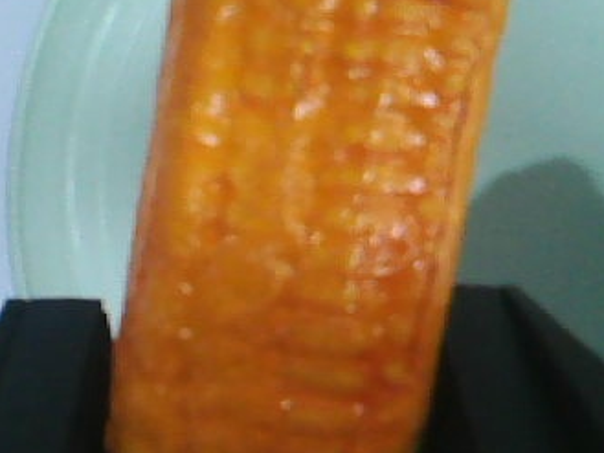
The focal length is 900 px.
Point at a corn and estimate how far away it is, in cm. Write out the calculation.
Pixel: (329, 140)
Endpoints: (159, 110), (474, 159)
Span in the image = sqrt((474 - 159)**2 + (159 - 110)**2) = 319 px
Real span ~ 3.3 cm
Distance = focal length * real span / span in the image = 900 * 3.3 / 319 = 9.3 cm
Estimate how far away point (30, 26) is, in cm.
25.9
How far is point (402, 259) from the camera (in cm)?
9.1
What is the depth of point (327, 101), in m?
0.090
